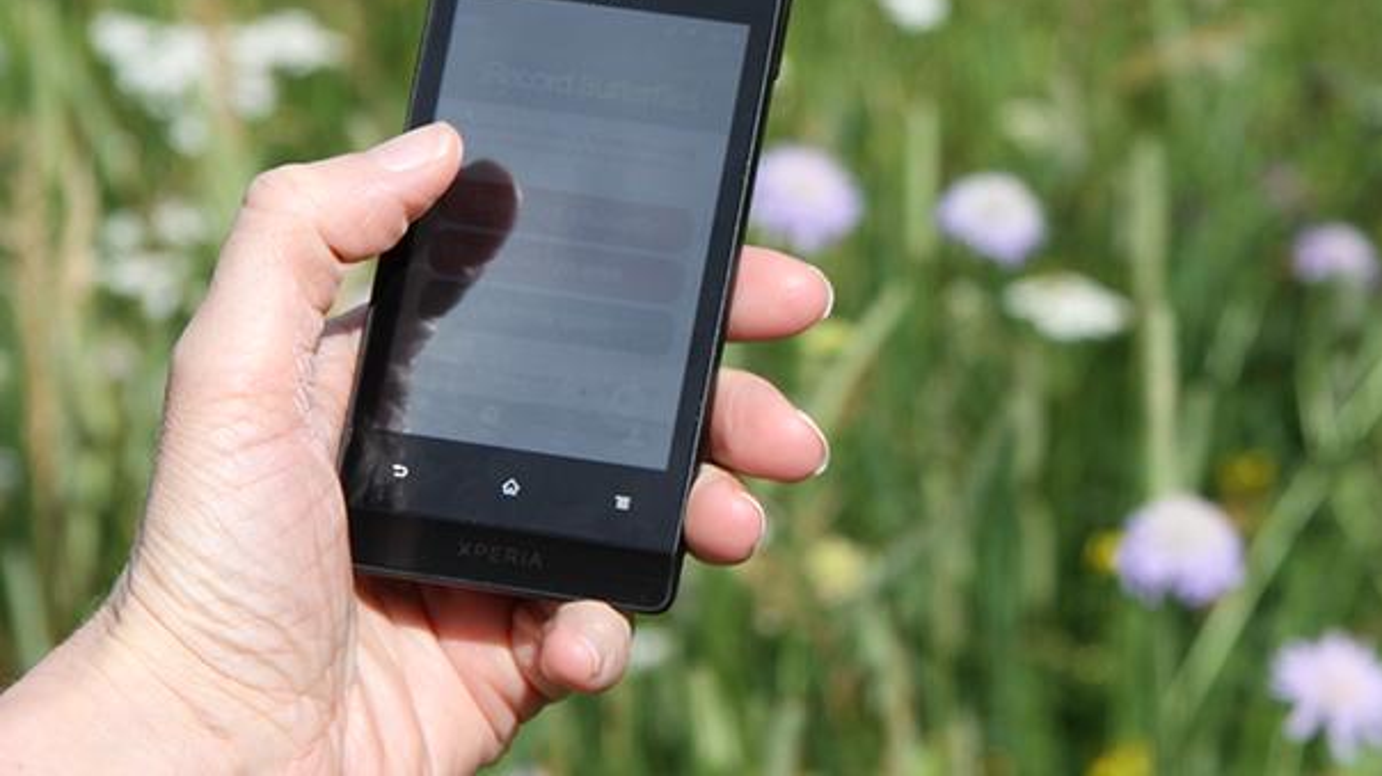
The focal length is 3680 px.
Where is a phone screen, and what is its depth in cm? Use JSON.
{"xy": [566, 230], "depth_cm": 63.9}
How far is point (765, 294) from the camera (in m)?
0.659
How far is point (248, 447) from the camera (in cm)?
59.5
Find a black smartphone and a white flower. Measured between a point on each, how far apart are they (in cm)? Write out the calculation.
Black smartphone: at (564, 250), depth ~ 64.0 cm
White flower: at (209, 65), depth ~ 90.0 cm
Offset across the image ~ 12.7 cm
Depth offset = 90.0 - 64.0 = 26.0 cm
Straight-line distance = sqrt(offset across the image**2 + depth offset**2) = sqrt(12.7**2 + 26.0**2) = 28.9 cm
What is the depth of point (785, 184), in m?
0.853
